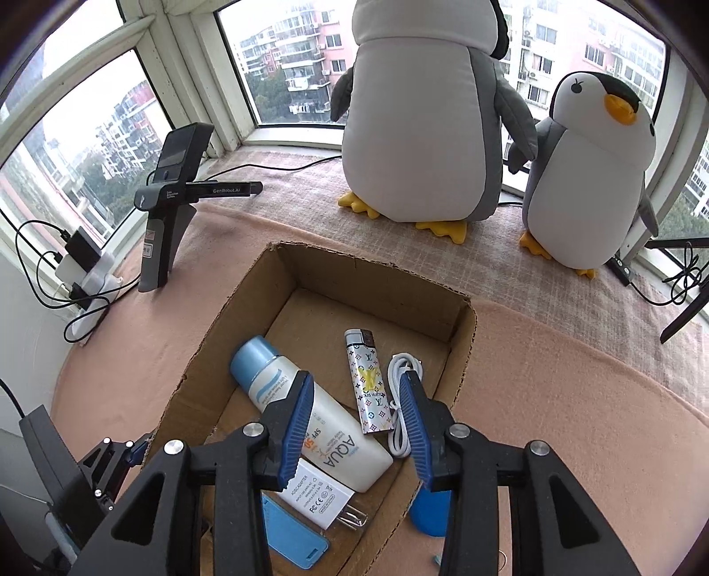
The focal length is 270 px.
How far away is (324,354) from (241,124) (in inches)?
18.89

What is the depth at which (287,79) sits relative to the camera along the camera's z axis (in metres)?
0.329

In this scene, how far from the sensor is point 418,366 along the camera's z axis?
19.2 centimetres

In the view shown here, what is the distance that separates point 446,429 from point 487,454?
1.6 cm

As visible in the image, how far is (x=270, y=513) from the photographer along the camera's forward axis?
0.158 meters

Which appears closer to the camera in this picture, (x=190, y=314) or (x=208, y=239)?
(x=190, y=314)

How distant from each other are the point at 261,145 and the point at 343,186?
0.242m

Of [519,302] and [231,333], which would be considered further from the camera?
[519,302]

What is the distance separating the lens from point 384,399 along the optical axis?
185 millimetres

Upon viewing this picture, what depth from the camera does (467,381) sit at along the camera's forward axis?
0.201 m

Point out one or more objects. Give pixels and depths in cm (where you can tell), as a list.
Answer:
- sunscreen bottle [339,431]: 17.1 cm
- patterned lighter [369,382]: 18.8 cm
- bay window [284,58]
- coiled white cable [394,380]
- cardboard box [461,341]

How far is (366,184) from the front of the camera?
0.870 feet

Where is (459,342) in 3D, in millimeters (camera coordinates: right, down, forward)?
(71, 24, 179)

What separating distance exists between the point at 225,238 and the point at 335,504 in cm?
31.9

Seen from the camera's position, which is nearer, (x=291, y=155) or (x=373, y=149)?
(x=373, y=149)

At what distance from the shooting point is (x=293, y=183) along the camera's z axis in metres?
0.355

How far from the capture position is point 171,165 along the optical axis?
249mm

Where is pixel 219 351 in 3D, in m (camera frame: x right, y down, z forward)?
(-0.106, 0.034, 0.194)
